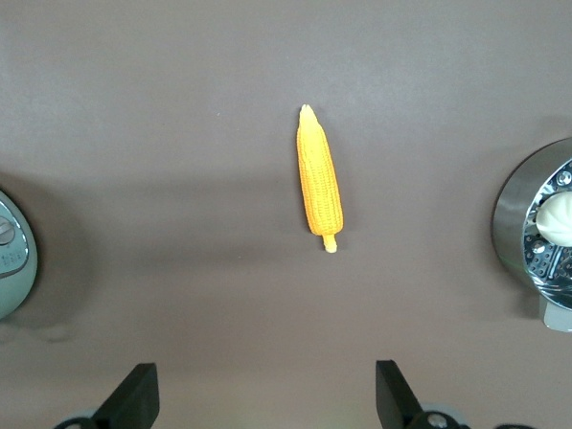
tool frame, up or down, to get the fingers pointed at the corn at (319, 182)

Go up.

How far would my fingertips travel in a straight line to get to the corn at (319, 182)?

Around 35.5 cm to the corn at (319, 182).

